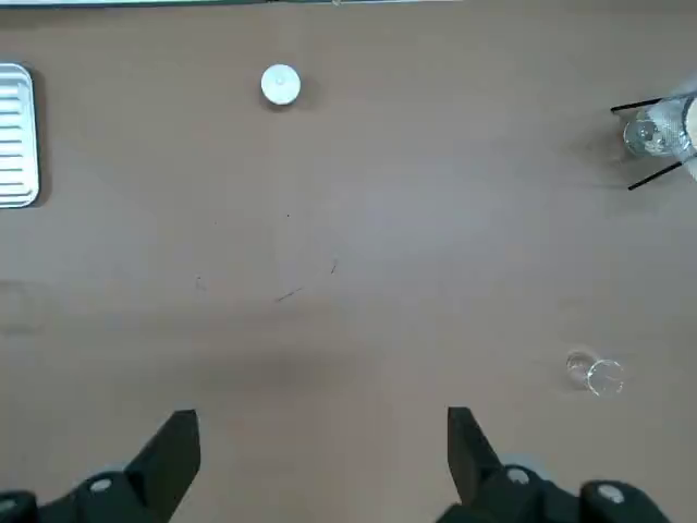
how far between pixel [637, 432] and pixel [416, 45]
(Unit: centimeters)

65 cm

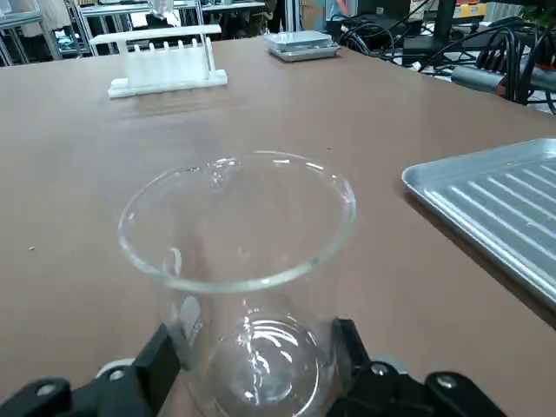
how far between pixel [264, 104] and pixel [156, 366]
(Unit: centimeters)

47 cm

